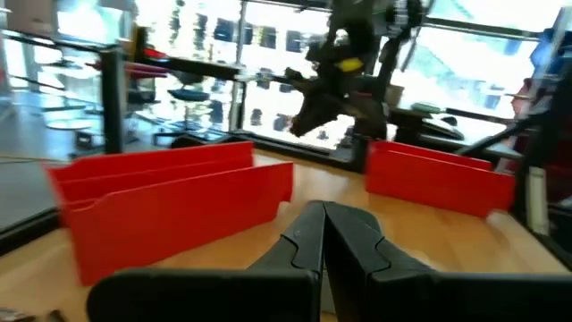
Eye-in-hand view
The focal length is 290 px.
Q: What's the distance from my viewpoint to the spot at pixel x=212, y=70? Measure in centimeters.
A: 220.1 centimeters
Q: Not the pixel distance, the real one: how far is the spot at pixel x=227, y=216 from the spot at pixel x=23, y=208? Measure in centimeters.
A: 216.1 centimeters
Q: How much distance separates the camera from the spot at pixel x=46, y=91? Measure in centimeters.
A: 361.5 centimeters
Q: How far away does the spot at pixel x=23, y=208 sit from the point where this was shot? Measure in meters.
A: 1.833 meters
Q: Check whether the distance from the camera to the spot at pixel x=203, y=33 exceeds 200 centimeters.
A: yes
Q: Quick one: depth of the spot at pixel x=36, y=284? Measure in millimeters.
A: 295 millimeters
